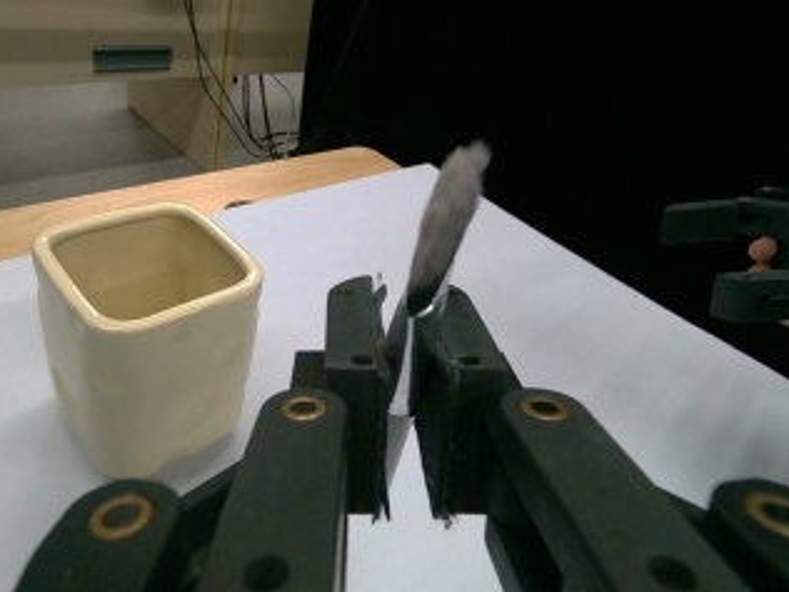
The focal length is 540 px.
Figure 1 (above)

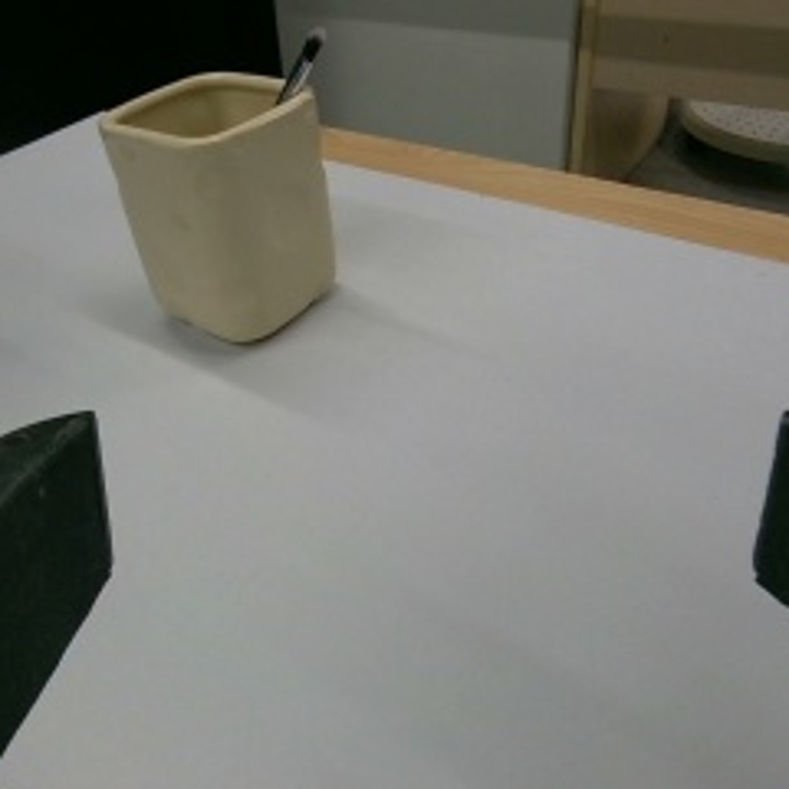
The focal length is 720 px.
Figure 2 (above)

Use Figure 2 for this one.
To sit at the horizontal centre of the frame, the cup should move right.
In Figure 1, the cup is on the left.
